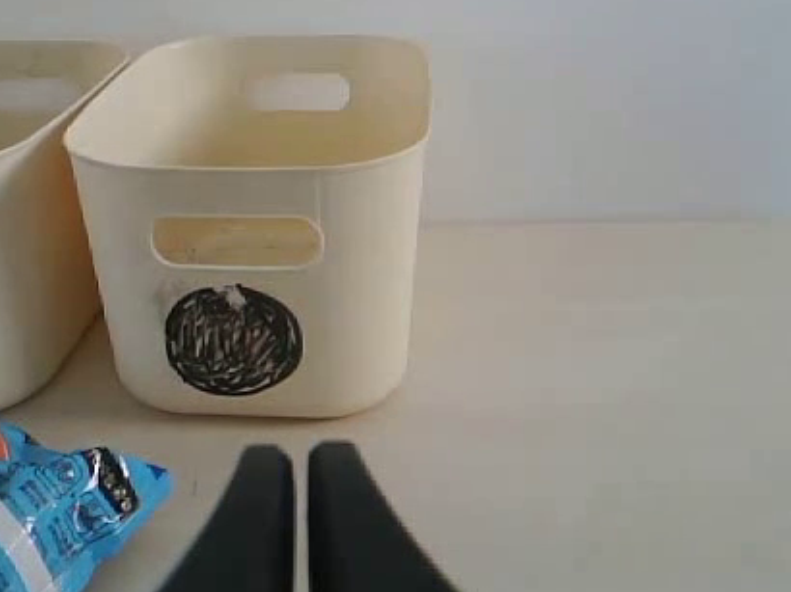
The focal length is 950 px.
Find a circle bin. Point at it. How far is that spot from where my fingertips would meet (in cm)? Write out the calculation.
Where the fingertips would meet: pixel (301, 507), depth ≈ 12.0 cm
Circle bin: pixel (276, 145), depth ≈ 65.6 cm
Ahead = object depth - fingertip depth = 65.6 - 12.0 = 53.6 cm
Right of the fingertips ≈ -1.9 cm
Down from the fingertips ≈ -10.7 cm
Straight-line distance = √(ahead² + right² + down²) = √(53.6² + (-1.9)² + (-10.7)²) = 54.7 cm
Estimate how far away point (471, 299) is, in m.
0.60
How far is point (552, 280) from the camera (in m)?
0.62
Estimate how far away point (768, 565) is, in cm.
39.1
